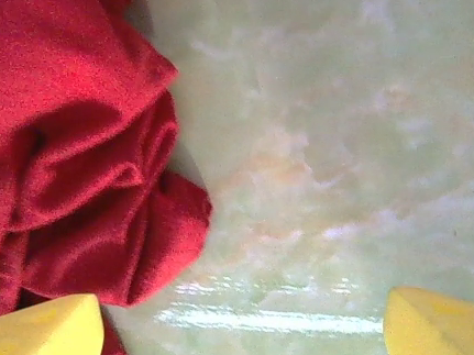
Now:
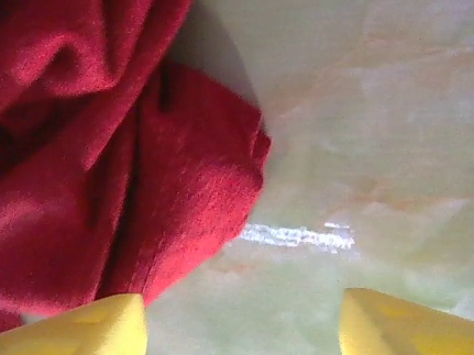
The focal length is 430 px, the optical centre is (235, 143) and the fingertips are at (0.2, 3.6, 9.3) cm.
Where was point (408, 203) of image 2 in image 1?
[279, 234]
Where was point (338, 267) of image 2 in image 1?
[249, 272]
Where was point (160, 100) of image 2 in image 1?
[161, 188]
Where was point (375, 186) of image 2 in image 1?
[263, 227]
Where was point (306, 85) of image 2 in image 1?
[228, 179]
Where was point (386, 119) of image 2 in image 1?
[264, 195]
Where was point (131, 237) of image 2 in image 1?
[147, 255]
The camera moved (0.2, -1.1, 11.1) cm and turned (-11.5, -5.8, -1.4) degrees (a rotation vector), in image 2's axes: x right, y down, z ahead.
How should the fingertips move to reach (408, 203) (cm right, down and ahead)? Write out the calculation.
In image 1: (279, 234)
Lens distortion: small
With the camera's turn undone = (279, 234) rotated by (11.5, 5.8, 1.4) degrees = (321, 149)
Shift in x = 321 − 408 = -87 px
Pixels from centre = 321 − 235 = 86 px
Depth = (focal length × move right − pixels from centre × move ahead) ÷ shift = (430 × 0.2 − 86 × 11.1) ÷ (-87) = (86 − 954.6) ÷ (-87) = -868.6 ÷ (-87) = 10.0 cm
Right of the camera = (x − centre x) × depth ÷ focal length = (408 − 235) × 10.0 ÷ 430 = 4.0 cm
Down from the camera = (y − centre y) × depth ÷ focal length = (203 − 143) × 10.0 ÷ 430 = 1.4 cm
From the fingertips = (right, down, depth) − fingertips = (4.0, 1.4, 10.0) − (0.2, 3.6, 9.3) = (3.8, -2.2, 0.7) cm
Is that point where the fingertips would close? no
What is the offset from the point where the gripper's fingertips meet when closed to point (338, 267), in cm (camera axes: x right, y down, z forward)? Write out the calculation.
In image 1: (249, 272)
Lens distortion: small
With the camera's turn undone = (249, 272) rotated by (11.5, 5.8, 1.4) degrees = (290, 184)
Shift in y = 184 − 267 = -83 px
Pixels from centre = 184 − 143 = 41 px
Depth = (focal length × move down − pixels from centre × move ahead) ÷ shift = (430 × (-1.1) − 41 × 11.1) ÷ (-83) = (-473 − 455.1) ÷ (-83) = -928.1 ÷ (-83) = 11.2 cm
Right of the camera = (x − centre x) × depth ÷ focal length = (338 − 235) × 11.2 ÷ 430 = 2.7 cm
Down from the camera = (y − centre y) × depth ÷ focal length = (267 − 143) × 11.2 ÷ 430 = 3.2 cm
From the fingertips = (right, down, depth) − fingertips = (2.7, 3.2, 11.2) − (0.2, 3.6, 9.3) = (2.5, -0.4, 1.9) cm
Is that point where the fingertips would close? no
